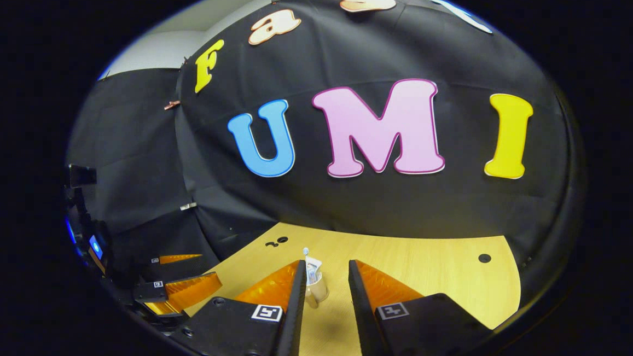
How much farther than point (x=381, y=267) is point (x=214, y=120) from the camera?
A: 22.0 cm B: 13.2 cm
A
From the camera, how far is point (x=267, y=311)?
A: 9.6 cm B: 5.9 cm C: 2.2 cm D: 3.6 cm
B
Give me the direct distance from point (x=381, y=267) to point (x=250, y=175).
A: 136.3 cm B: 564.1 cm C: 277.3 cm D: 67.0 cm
D
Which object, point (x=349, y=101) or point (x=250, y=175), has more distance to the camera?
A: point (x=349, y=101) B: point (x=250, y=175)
B
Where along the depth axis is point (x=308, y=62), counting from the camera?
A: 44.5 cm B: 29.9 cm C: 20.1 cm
A
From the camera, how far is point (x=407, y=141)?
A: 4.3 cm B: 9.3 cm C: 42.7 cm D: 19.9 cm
C
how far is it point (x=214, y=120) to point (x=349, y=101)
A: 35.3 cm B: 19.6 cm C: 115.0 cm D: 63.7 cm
D
